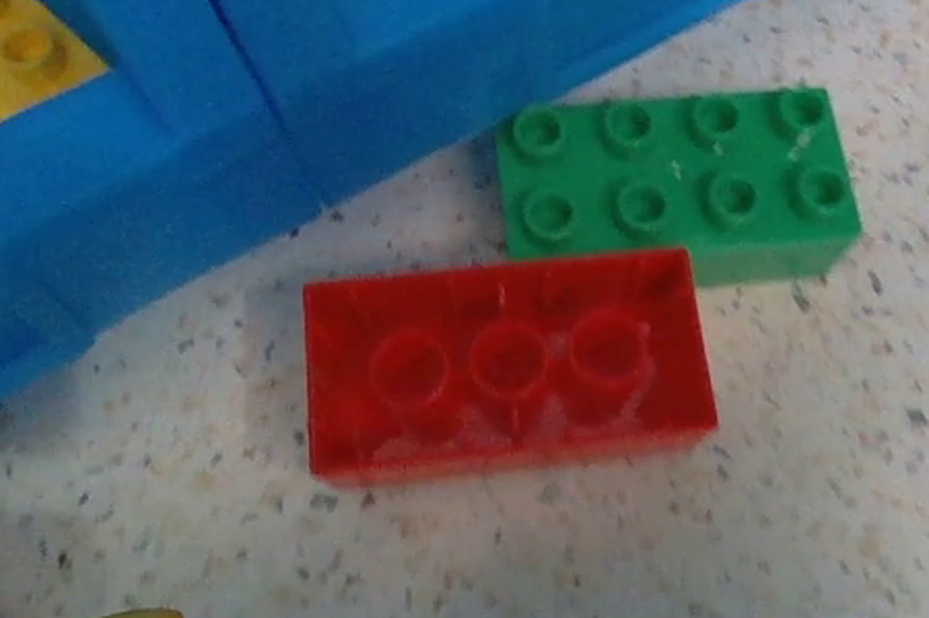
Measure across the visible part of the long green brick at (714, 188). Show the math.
Physical size ≈ 6.2 cm
Endpoints: (503, 205), (850, 178)
Size in pixels = √((850 − 503)² + (205 − 178)²) = 348 px
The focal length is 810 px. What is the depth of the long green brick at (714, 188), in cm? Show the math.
Distance from the camera = focal length × physical size ÷ size in pixels = 810 × 6.2 ÷ 348 = 14.4 cm
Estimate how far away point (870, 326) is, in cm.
15.8
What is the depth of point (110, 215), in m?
0.10
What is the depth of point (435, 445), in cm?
12.6
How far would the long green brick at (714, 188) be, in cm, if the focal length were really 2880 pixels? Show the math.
Distance from the camera = focal length × physical size ÷ size in pixels = 2880 × 6.2 ÷ 348 = 51.3 cm
